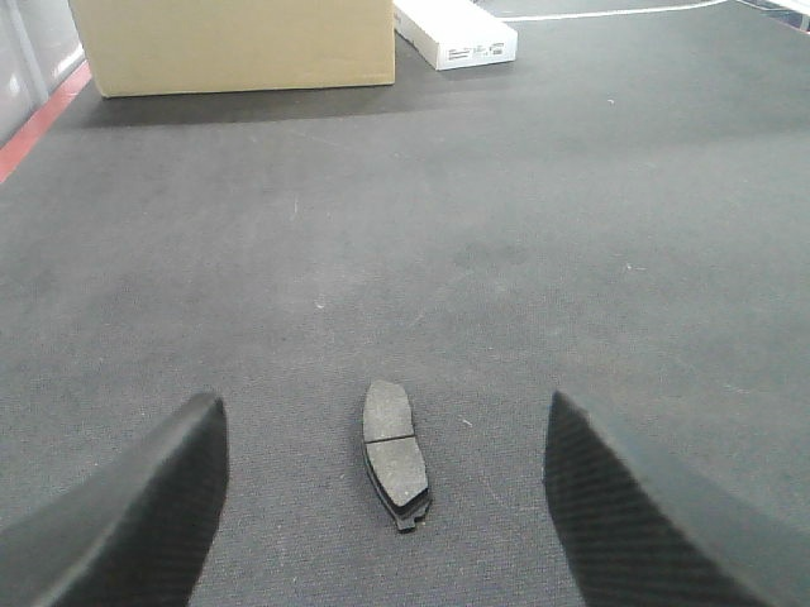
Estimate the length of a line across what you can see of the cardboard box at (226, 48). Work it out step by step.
Physical span ≈ 44.3 cm
Opposite edges: (85, 48), (392, 48)
Span in pixels = 392 - 85 = 307 px
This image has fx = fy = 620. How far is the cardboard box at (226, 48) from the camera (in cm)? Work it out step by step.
Distance = focal length · physical span / span in pixels = 620 · 44.3 / 307 = 89.5 cm
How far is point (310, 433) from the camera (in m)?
0.418
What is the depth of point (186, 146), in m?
0.808
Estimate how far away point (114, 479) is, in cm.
8.4
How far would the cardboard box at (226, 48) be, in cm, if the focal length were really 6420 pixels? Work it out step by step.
Distance = focal length · physical span / span in pixels = 6420 · 44.3 / 307 = 926.4 cm
